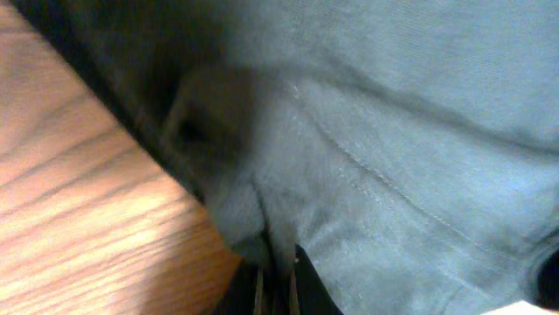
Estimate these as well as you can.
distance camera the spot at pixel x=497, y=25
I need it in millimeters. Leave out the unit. 112
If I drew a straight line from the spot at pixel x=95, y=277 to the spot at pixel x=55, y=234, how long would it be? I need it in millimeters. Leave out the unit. 24
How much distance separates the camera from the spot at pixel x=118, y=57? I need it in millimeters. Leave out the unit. 84
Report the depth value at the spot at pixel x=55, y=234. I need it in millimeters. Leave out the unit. 101
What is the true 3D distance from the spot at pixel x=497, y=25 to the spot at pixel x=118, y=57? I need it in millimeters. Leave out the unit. 140
